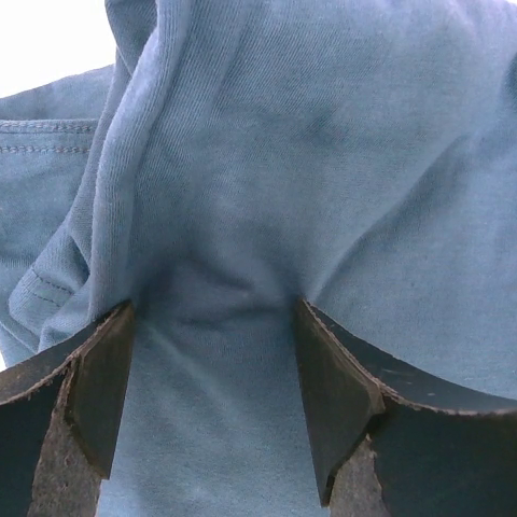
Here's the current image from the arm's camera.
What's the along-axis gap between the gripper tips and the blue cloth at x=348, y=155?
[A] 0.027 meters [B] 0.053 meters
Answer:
[A]
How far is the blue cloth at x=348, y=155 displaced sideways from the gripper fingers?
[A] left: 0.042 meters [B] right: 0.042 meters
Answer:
[B]
